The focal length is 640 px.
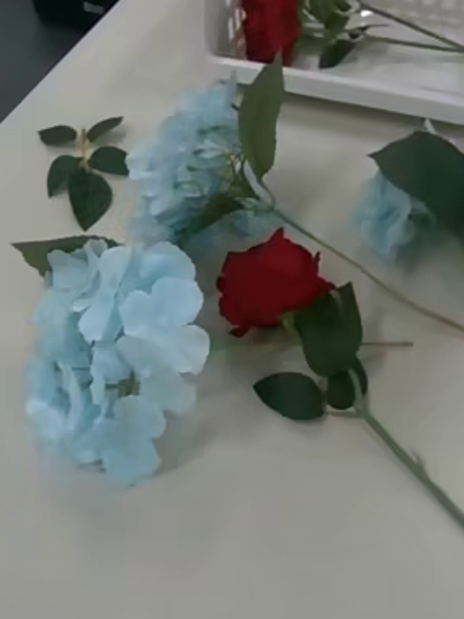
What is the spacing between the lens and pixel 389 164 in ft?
1.696

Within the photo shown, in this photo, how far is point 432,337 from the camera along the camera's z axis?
0.507m

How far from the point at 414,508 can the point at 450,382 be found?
110 mm

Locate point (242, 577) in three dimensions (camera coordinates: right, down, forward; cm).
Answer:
(0.7, 16.7, 38.9)

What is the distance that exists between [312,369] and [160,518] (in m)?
0.149

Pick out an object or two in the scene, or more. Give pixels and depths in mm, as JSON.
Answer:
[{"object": "red flower", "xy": [272, 283], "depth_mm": 466}, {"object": "blue flower", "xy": [118, 353], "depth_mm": 395}]

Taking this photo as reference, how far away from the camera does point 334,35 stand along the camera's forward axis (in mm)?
770

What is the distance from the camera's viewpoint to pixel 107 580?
0.390m

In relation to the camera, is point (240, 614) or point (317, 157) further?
point (317, 157)

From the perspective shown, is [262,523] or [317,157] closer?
[262,523]

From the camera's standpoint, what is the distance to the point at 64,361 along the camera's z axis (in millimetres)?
419

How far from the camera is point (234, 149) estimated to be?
0.522 m

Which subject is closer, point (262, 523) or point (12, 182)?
point (262, 523)

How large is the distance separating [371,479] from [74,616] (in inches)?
8.25

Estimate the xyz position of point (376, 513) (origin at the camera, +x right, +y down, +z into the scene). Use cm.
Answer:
(9.6, 13.5, 41.3)

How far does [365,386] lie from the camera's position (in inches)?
18.75

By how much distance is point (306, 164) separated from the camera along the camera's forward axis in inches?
25.62

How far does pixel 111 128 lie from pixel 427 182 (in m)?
0.342
